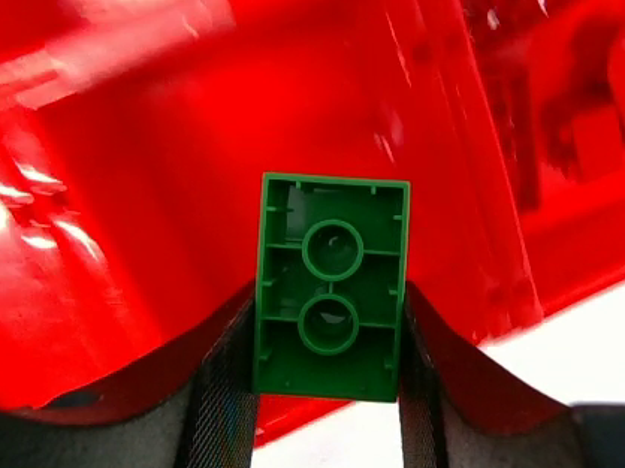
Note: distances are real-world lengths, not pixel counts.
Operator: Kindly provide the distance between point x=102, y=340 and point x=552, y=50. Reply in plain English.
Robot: Between point x=102, y=340 and point x=552, y=50, the distance is 20.8cm.
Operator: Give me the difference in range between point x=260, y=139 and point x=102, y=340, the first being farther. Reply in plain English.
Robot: In this image, point x=260, y=139 is behind point x=102, y=340 by roughly 6.0cm.
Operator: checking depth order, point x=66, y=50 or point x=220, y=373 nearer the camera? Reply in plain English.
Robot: When point x=66, y=50 and point x=220, y=373 are compared by distance to the camera, the closer is point x=220, y=373.
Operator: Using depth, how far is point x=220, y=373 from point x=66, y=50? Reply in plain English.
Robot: As the crow flies, point x=220, y=373 to point x=66, y=50 is 9.3cm.
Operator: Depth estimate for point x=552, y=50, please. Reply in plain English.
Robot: In this image, the depth of point x=552, y=50 is roughly 24.1cm.
